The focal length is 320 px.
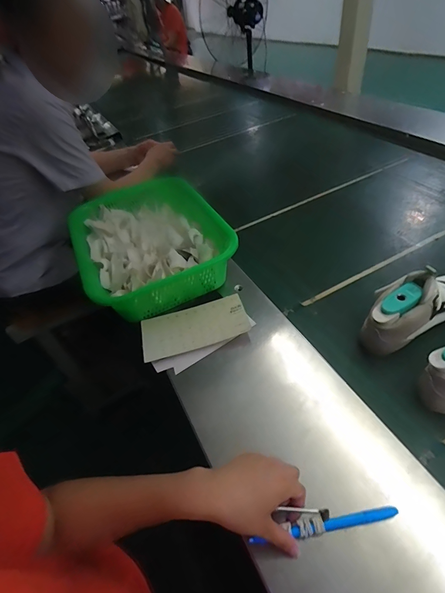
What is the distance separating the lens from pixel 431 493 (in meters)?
0.38

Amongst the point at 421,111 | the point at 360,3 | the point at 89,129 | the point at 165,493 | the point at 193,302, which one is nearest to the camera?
the point at 165,493

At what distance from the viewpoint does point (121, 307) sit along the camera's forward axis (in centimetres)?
56.3

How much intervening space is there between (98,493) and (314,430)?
283 millimetres

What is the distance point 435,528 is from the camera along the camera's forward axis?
355 mm

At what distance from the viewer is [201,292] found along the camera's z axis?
0.64 meters

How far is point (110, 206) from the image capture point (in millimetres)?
812

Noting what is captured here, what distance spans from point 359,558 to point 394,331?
29.6 centimetres

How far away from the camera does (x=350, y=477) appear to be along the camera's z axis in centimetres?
40.0

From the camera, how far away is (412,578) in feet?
1.09

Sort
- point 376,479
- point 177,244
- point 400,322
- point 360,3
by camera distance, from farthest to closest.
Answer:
point 360,3 → point 177,244 → point 400,322 → point 376,479

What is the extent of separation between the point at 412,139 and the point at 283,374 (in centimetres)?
101.5

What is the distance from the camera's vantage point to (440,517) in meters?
0.36

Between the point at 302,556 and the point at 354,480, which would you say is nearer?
the point at 302,556

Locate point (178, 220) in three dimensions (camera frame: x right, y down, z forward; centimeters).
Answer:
(-10.8, -18.6, 78.3)

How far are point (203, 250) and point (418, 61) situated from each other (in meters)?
1.85

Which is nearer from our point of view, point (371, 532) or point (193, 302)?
point (371, 532)

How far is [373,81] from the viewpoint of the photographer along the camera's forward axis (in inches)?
64.91

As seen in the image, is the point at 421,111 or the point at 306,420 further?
the point at 421,111

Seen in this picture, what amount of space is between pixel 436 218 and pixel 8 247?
1.10 metres

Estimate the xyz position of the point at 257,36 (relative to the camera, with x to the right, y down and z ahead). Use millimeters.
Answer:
(257, -1879, 2302)

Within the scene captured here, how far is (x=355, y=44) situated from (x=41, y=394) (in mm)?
2171

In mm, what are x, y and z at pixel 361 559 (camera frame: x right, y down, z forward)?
(152, 288, 349)
